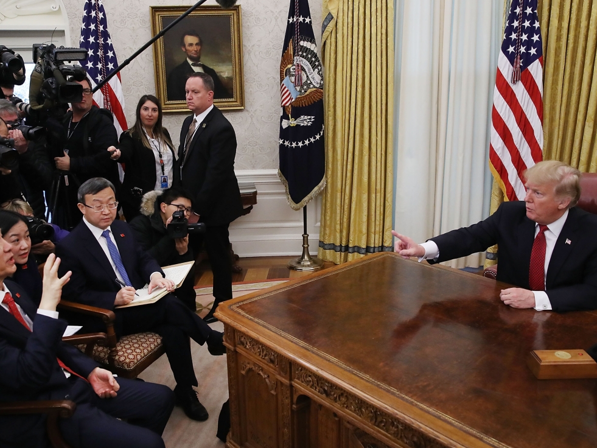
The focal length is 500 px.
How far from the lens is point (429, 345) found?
5.66 ft

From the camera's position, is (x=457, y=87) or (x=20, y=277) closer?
(x=20, y=277)

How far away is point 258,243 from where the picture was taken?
505cm

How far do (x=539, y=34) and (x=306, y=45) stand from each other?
1.82 m

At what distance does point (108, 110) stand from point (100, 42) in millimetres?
857

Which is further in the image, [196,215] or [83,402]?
[196,215]

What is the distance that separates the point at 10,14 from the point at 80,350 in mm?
3813

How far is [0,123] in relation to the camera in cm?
240

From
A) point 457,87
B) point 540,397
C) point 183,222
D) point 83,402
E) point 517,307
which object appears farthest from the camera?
point 457,87

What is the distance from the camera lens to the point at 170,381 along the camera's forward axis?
9.25 ft

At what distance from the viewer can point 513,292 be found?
2.03 m

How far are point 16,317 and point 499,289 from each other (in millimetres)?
1914

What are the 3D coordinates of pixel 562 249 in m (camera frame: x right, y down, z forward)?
(1.13, 0.11, 2.19)

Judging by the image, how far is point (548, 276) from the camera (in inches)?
87.9

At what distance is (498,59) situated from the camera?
13.4 ft

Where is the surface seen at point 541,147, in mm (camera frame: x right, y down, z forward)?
(1904, -605, 3983)

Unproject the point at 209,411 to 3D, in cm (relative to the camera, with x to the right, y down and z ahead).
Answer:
(-46, 96, 254)

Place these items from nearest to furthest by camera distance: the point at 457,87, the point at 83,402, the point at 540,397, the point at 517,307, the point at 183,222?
the point at 540,397, the point at 83,402, the point at 517,307, the point at 183,222, the point at 457,87

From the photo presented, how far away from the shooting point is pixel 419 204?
4.64 metres

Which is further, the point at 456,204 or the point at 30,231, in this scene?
the point at 456,204

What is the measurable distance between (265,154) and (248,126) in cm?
32

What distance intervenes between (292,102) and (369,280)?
8.29 feet

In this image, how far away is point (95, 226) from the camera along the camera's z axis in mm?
2402
